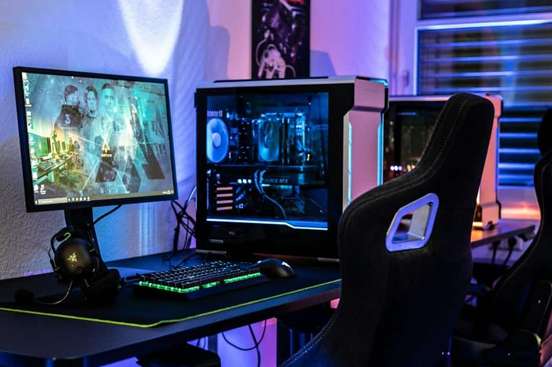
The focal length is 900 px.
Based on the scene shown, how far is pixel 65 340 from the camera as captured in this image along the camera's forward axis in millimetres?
1398

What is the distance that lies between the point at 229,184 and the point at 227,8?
83cm

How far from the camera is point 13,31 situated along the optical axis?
2232 millimetres

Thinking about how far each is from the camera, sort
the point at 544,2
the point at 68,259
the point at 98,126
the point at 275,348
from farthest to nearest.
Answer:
the point at 544,2
the point at 275,348
the point at 98,126
the point at 68,259

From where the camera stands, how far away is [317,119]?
251 centimetres

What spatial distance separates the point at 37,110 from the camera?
1996 mm

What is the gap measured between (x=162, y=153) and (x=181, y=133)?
0.48 m

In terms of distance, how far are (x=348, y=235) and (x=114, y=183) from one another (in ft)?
3.24

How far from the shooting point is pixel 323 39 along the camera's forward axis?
3756mm

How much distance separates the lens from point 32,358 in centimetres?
128

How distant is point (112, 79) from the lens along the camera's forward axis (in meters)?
2.24

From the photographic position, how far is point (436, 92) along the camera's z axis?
174 inches

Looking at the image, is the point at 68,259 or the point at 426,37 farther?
the point at 426,37

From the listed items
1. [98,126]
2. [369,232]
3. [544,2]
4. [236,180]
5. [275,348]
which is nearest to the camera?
[369,232]

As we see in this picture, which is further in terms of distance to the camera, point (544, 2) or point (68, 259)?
point (544, 2)

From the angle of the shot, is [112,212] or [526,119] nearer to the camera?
[112,212]

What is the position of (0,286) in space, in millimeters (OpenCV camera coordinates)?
(-621, 232, 2003)

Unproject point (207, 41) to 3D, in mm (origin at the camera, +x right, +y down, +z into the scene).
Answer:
(-231, -480, 3049)

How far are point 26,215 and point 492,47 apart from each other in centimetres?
271

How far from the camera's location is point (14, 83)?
6.65ft

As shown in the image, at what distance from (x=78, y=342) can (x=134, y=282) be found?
57cm

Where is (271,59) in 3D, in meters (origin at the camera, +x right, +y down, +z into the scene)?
(-0.02, -0.46, 3.40)

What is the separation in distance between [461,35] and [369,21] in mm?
490
